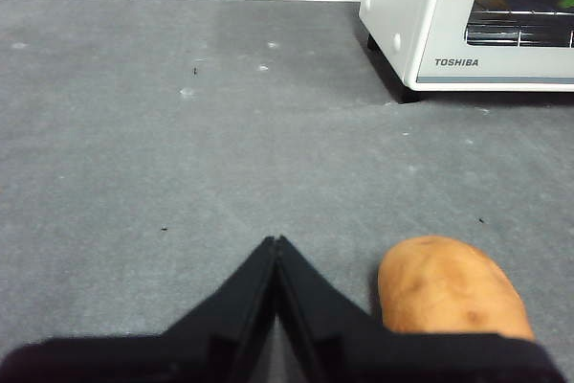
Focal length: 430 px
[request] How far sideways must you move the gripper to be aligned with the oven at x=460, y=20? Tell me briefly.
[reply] It comes to 15.8 cm right.
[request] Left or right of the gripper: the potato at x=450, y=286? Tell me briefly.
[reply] Right.
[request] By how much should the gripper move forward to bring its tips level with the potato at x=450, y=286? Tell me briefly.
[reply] The potato at x=450, y=286 is 5.0 cm ahead.
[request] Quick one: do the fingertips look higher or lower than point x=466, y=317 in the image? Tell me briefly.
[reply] In the image, the fingertips appear higher than point x=466, y=317.
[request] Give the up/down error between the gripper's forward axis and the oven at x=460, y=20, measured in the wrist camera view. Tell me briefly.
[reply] A correction of 5.5 cm up.
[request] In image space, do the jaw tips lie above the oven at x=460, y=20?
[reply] No.
